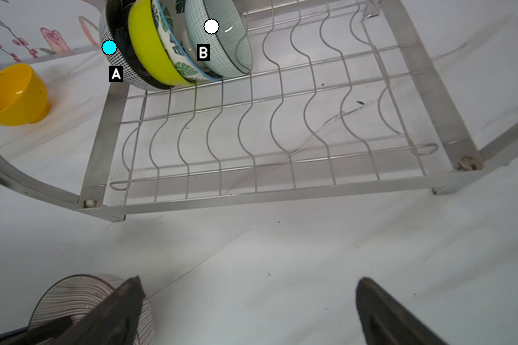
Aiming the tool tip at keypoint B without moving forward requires 3.1 cm left and 10.5 cm up.
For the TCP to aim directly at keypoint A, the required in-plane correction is 15.1 cm left and 8.7 cm up.
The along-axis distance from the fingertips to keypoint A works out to 21.8 cm.
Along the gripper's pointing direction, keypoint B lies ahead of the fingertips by 19.8 cm.
